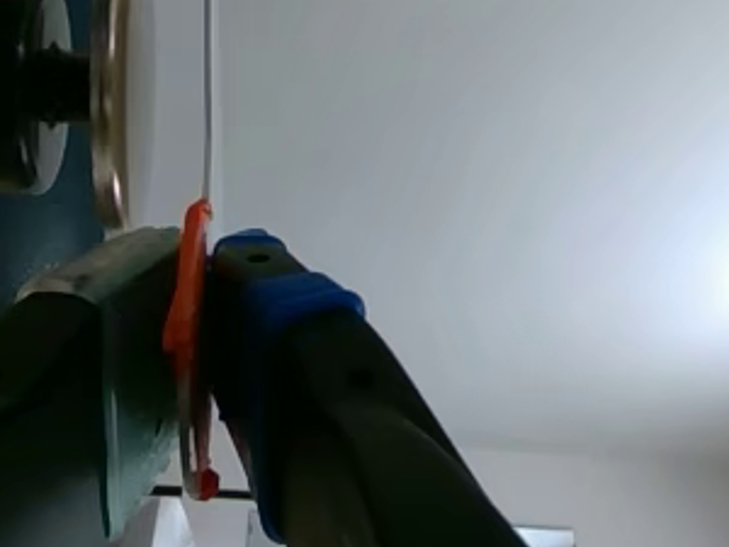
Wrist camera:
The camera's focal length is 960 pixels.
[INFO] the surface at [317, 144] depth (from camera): 1.45 m
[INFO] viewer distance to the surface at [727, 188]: 1.53 m
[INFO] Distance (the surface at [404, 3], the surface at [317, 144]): 0.32 m
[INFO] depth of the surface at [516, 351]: 2.07 m
